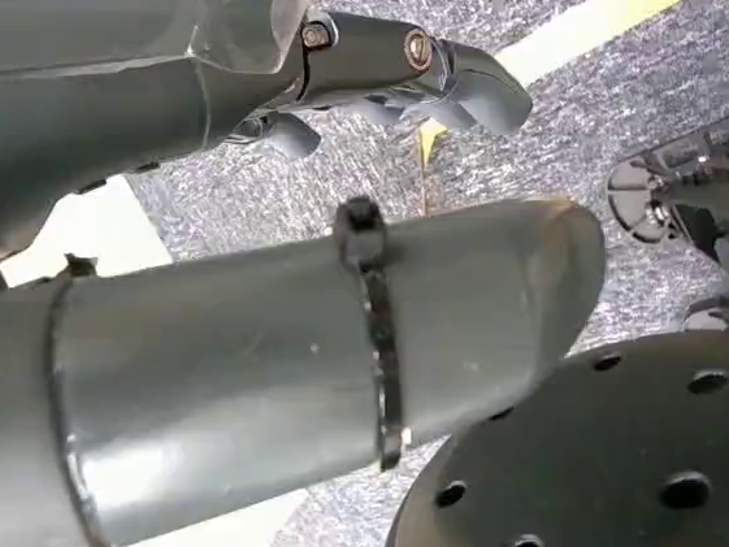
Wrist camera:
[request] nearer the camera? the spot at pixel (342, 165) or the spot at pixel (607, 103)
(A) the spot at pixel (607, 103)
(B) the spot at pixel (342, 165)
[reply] A
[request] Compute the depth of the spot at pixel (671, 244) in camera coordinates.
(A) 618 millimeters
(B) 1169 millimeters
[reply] A
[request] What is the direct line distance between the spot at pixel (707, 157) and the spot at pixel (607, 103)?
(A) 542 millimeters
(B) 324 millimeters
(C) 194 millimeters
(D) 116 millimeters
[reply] D
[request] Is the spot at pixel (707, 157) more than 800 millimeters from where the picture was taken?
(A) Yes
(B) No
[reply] B
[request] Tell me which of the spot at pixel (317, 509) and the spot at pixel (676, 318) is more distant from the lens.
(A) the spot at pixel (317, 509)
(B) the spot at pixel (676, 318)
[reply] A
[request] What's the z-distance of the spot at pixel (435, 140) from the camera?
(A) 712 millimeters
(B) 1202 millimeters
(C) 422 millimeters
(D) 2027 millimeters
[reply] A
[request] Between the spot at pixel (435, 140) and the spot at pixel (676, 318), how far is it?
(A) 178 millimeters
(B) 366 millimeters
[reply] B
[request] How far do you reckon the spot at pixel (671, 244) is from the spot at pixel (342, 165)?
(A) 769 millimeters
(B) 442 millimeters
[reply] B
